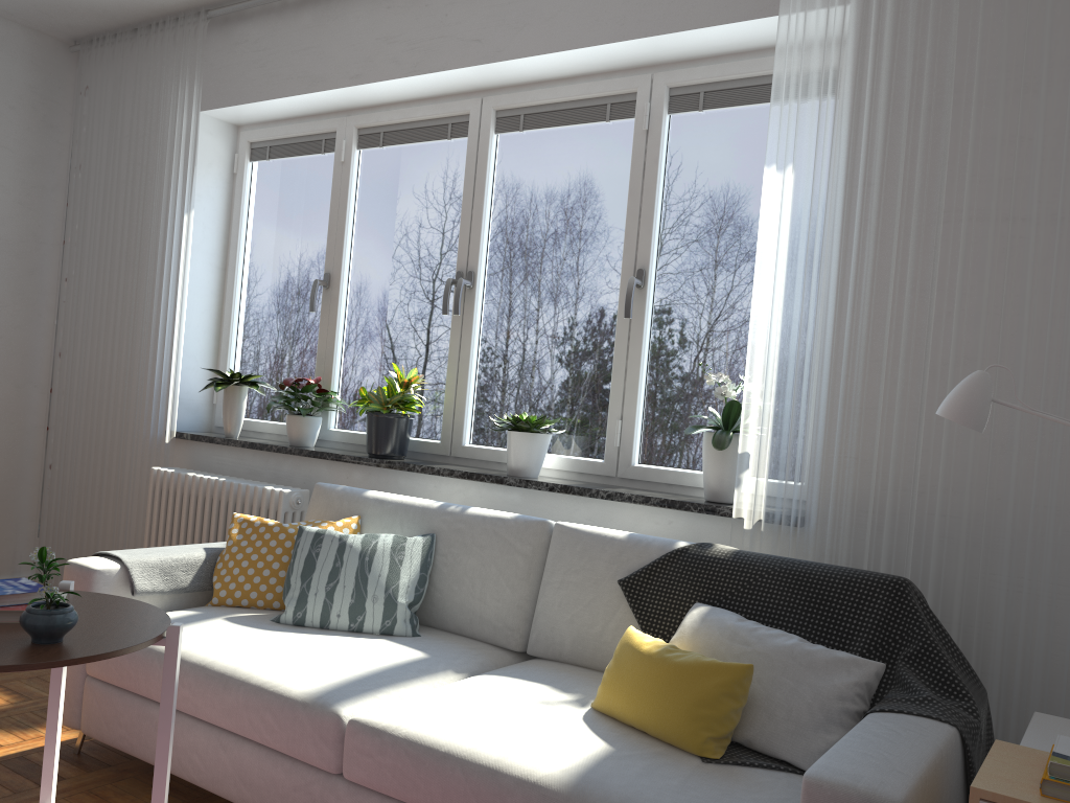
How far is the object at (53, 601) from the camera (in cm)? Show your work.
Endpoints: (46, 546), (42, 644)
True size ≈ 17.8 cm
Apparent size = sqrt((46 - 42)^2 + (644 - 546)^2) = 98 px
Focal length ≈ 930 px
Depth = focal length * true size / apparent size = 930 * 17.8 / 98 = 168.9 cm
